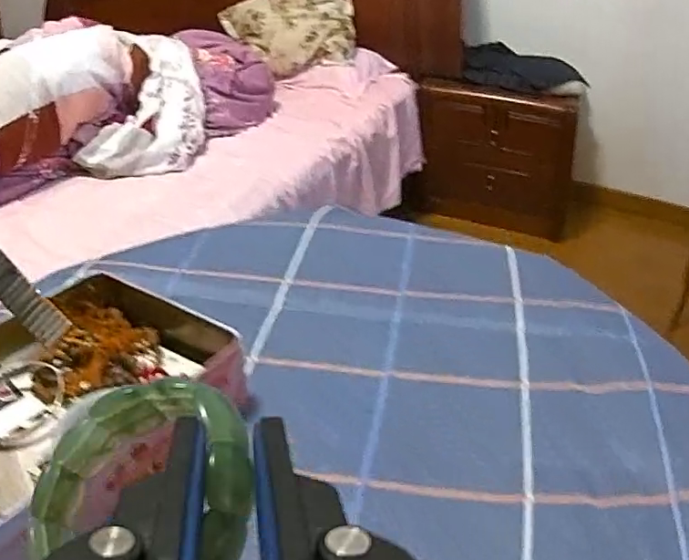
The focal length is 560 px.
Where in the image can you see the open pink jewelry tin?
(211, 341)

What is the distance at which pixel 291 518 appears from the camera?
0.084 m

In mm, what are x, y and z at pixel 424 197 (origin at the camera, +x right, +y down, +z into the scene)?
(278, -279, 1895)

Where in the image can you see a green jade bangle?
(138,455)

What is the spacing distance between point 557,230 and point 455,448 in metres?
1.620

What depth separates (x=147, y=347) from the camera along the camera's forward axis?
34.8 centimetres

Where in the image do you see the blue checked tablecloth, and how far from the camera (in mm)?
(467, 400), 337 mm

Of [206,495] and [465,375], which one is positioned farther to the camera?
[465,375]

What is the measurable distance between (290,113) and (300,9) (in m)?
0.532

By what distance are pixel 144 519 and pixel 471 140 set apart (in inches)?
70.36

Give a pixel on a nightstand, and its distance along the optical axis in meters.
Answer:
(498, 154), 1.730 meters

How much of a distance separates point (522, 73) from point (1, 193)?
62.21 inches

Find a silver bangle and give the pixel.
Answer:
[6,414]

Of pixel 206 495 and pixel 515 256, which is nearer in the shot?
pixel 206 495

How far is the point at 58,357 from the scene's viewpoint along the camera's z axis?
0.332m

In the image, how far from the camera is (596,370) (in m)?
0.351

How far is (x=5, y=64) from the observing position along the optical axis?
36.09 inches

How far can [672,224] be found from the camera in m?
1.935

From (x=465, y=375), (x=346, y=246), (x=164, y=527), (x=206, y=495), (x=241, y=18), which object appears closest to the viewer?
(x=164, y=527)

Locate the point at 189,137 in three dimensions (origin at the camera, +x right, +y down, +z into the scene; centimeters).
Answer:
(-32.2, -30.6, 113.0)

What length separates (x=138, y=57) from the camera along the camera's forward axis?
1.191m

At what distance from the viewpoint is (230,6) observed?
1.954m
